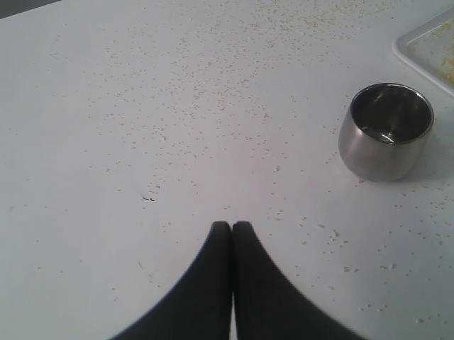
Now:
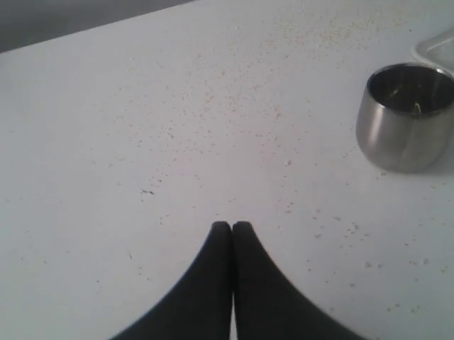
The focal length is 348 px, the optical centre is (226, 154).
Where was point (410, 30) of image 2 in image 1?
[392, 19]
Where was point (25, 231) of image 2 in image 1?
[35, 240]
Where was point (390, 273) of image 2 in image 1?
[364, 276]
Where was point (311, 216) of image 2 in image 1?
[298, 223]
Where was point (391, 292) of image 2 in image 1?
[364, 294]
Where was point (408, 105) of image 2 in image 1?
[386, 120]
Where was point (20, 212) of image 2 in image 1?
[27, 220]
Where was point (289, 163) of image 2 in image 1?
[278, 169]
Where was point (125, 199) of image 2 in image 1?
[126, 206]
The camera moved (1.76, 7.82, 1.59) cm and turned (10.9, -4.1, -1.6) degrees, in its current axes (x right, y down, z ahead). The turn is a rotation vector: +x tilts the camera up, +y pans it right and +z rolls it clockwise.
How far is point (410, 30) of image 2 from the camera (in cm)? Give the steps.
In image 1: (392, 19)
Lens distortion: small
Corrected for the turn = (392, 19) rotated by (-10.9, 4.1, 1.6) degrees = (417, 92)
Disparity in y = 92 − 30 = 62 px
Pixels from centre = 92 − 154 = -62 px
Depth = (focal length × move down − pixels from centre × move ahead) / disparity = (348 × 7.82 − (-62) × 1.59) / 62 = (2721.36 − (-98.58)) / 62 = 2819.94 / 62 = 45.5 cm
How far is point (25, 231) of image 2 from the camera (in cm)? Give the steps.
In image 1: (35, 240)
Lens distortion: small
Corrected for the turn = (35, 240) rotated by (-10.9, 4.1, 1.6) degrees = (52, 305)
Disparity in y = 305 − 231 = 74 px
Pixels from centre = 305 − 154 = 151 px
Depth = (focal length × move down − pixels from centre × move ahead) / disparity = (348 × 7.82 − 151 × 1.59) / 74 = (2721.36 − 240.09) / 74 = 2481.27 / 74 = 33.5 cm
